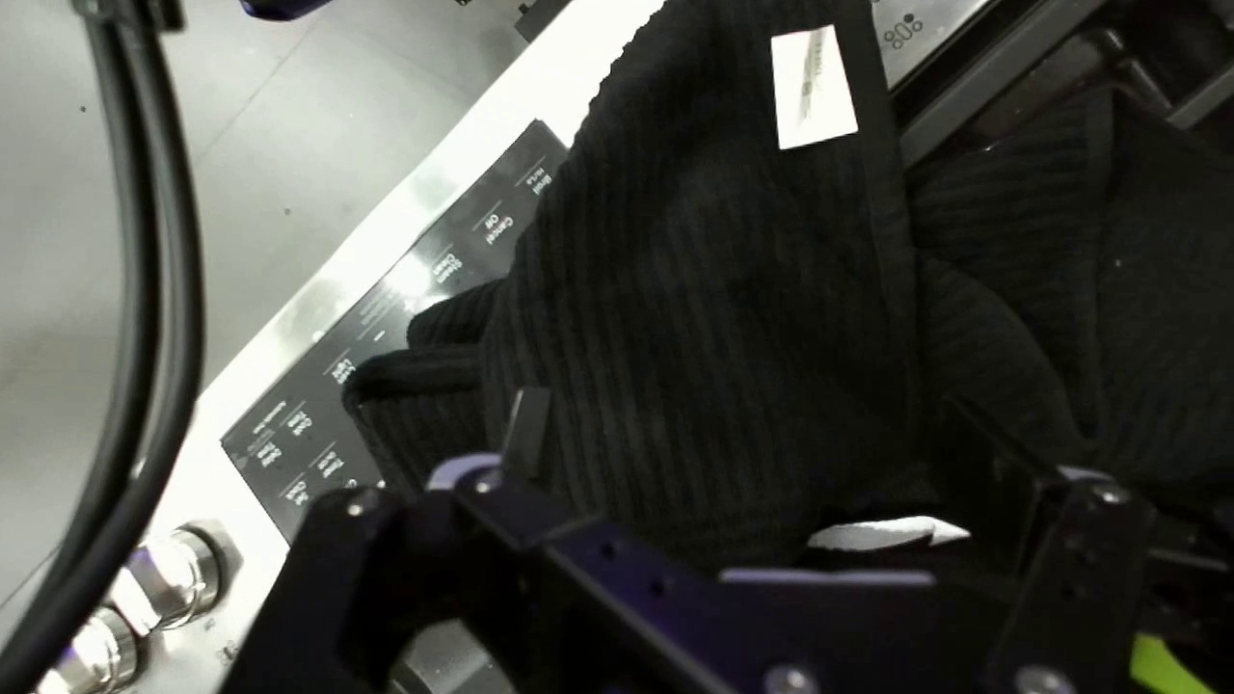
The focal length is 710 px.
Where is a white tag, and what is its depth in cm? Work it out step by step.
Position in the image: (816, 117)
Opposite edges: (775, 94), (846, 79)
Span in pixels = sqrt((846 - 775)^2 + (94 - 79)^2) = 73 px
Real span: about 2.6 cm
Depth = focal length * real span / span in pixels = 710 * 2.6 / 73 = 25.3 cm
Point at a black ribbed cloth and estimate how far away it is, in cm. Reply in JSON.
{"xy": [752, 329], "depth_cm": 22.8}
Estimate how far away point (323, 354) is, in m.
0.37
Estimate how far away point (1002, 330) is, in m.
0.25
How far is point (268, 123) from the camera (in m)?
1.23
